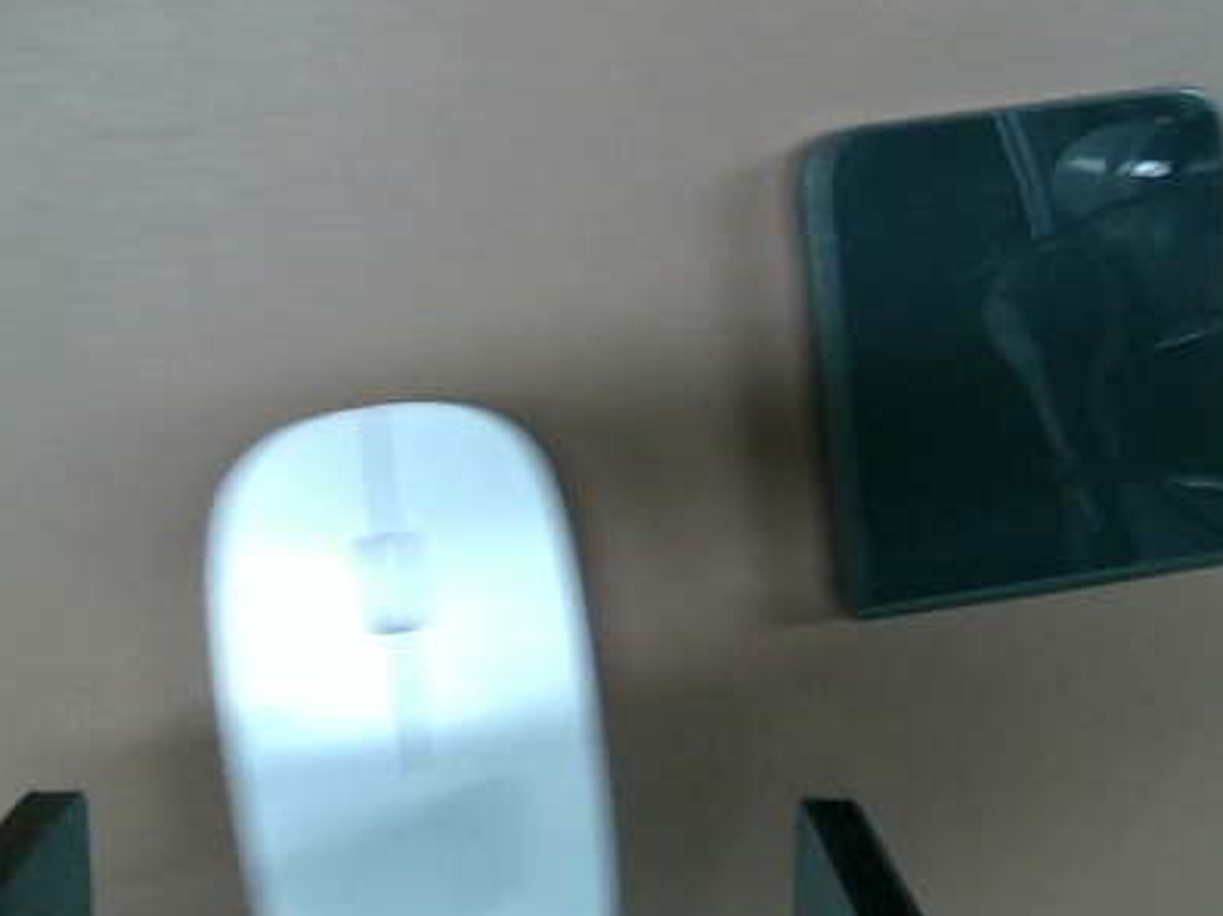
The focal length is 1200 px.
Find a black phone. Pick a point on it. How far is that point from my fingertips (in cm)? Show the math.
Where the fingertips would meet: at (445, 825), depth ≈ 16.4 cm
Black phone: at (1023, 264), depth ≈ 20.9 cm
Forward = object depth − fingertip depth = 20.9 − 16.4 = 4.5 cm
Right of the fingertips ≈ 9.8 cm
Down from the fingertips ≈ -8.1 cm
Distance = √(forward² + right² + down²) = √(4.5² + 9.8² + (-8.1)²) = 13.5 cm
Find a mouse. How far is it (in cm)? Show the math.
Position in the image: (397, 604)
Edge pixels: (221, 747), (594, 694)
Size in pixels = √((594 − 221)² + (747 − 694)²) = 377 px
Physical size ≈ 6.3 cm
Depth = focal length × physical size / size in pixels = 1200 × 6.3 / 377 = 20.1 cm
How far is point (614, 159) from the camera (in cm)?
21.3
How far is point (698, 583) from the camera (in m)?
0.22
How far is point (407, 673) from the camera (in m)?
0.20
